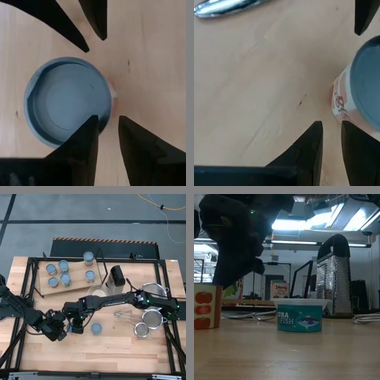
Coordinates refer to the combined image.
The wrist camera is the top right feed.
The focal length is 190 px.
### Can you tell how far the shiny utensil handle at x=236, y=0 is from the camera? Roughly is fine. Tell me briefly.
Its depth is about 164 mm.

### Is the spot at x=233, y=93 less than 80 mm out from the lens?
No.

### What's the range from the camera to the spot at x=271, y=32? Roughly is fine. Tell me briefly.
166 mm from the camera.

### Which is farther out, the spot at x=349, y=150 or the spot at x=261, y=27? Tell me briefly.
The spot at x=261, y=27, by depth.

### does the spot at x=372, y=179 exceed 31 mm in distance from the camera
Yes.

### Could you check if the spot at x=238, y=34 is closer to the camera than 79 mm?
No.

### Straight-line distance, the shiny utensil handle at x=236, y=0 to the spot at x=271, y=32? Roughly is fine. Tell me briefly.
That's roughly 38 mm.

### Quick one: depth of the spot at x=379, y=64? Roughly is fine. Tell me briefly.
Somewhere near 109 mm.

